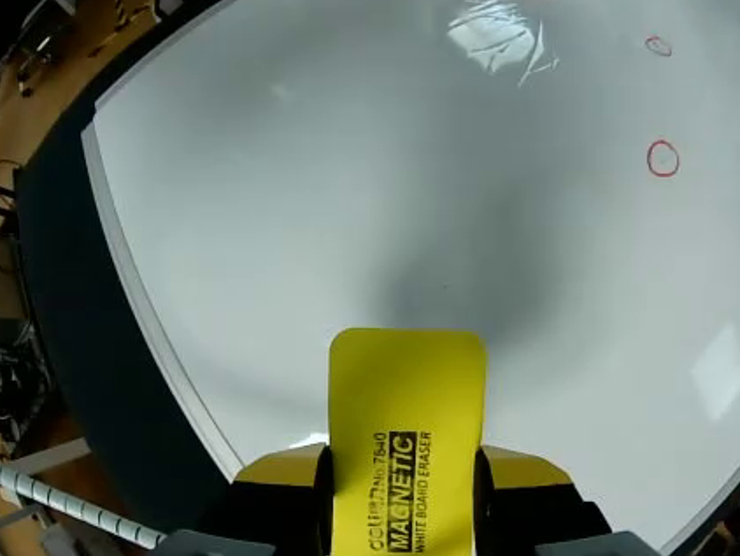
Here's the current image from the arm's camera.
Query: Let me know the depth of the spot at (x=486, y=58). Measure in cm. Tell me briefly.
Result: In camera coordinates, the spot at (x=486, y=58) has a depth of 20.6 cm.
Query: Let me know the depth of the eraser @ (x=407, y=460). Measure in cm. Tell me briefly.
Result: In camera coordinates, the eraser @ (x=407, y=460) has a depth of 9.7 cm.
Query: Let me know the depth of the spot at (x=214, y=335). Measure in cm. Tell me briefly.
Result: In camera coordinates, the spot at (x=214, y=335) has a depth of 20.7 cm.
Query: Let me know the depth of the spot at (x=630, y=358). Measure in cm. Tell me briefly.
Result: In camera coordinates, the spot at (x=630, y=358) has a depth of 17.8 cm.
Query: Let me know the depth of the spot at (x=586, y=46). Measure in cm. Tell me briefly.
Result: In camera coordinates, the spot at (x=586, y=46) has a depth of 20.0 cm.
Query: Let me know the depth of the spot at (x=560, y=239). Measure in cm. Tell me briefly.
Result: In camera coordinates, the spot at (x=560, y=239) has a depth of 19.0 cm.
